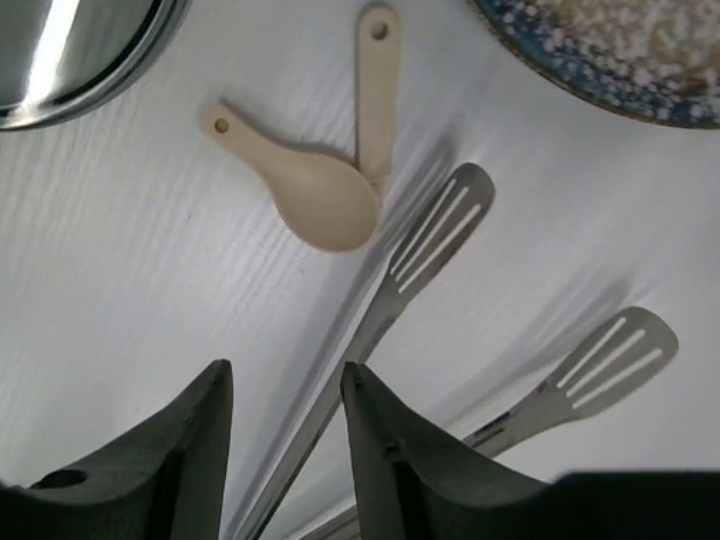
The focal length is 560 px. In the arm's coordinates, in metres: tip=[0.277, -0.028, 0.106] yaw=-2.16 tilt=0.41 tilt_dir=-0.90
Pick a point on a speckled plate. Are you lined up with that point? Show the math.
Speckled plate: at (643, 37)
Spot straight below the gripper: (265, 253)
Offset right in the picture ≈ 0.133 m
Offset up in the picture ≈ 0.083 m
Picture right, in the arm's axes = (cos(yaw), sin(yaw)) = (cos(-2.16), sin(-2.16)) = (-0.556, -0.831)
Picture up, in the arm's axes = (-sin(yaw), cos(yaw)) = (0.831, -0.556)
Move = offset right × picture right + offset up × picture up = 0.133 × (-0.556, -0.831) + 0.083 × (0.831, -0.556) = (-0.005, -0.157) m
New position = tip + move = (0.277, -0.028) + (-0.005, -0.157) = (0.272, -0.185) m
Distance to move = √((-0.005)² + (-0.157)²) = 0.157 m
Lined up (within 0.02 m)? 0.157 ≥ 0.02, so no
